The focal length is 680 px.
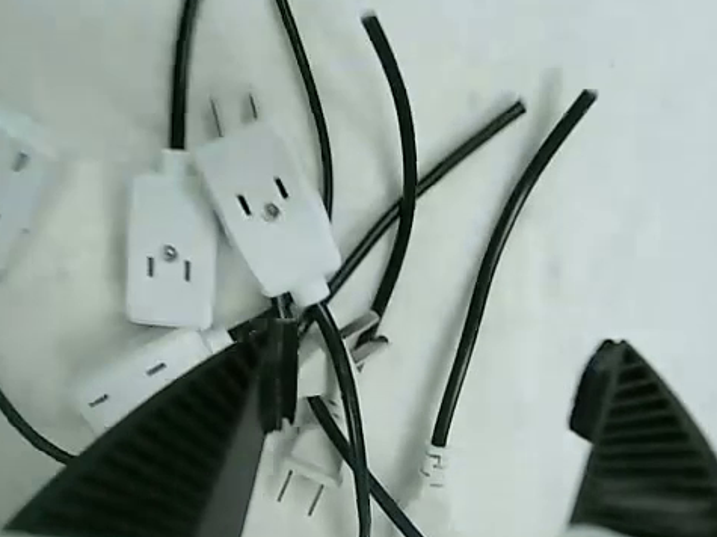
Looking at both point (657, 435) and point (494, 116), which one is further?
point (494, 116)

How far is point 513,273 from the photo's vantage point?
0.784 ft

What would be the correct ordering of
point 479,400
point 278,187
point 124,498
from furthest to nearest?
point 479,400, point 278,187, point 124,498

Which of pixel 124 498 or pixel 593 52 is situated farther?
pixel 593 52

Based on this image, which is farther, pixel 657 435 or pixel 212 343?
pixel 212 343

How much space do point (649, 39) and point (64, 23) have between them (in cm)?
18.4

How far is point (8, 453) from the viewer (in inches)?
10.00

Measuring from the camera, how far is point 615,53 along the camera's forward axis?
0.217 metres

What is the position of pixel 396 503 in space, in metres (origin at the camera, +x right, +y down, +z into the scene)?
(0.014, 0.086, 0.251)

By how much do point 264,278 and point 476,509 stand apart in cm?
12.8

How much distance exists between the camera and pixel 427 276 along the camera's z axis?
23.9 centimetres

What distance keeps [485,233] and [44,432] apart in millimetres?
177

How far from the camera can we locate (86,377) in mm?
239

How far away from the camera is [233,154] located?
19.1 centimetres

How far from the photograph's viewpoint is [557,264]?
0.781 feet

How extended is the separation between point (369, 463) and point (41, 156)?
0.523ft

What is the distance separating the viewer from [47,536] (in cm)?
7.8

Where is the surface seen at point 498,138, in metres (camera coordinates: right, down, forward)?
(0.046, -0.043, 0.225)

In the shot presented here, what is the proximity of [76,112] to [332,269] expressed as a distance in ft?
0.328

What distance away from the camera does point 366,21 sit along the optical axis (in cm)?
20.5

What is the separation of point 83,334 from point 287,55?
0.400 feet

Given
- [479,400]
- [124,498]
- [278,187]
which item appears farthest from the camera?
[479,400]

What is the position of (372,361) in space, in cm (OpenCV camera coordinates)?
(0.5, 3.4, 24.7)
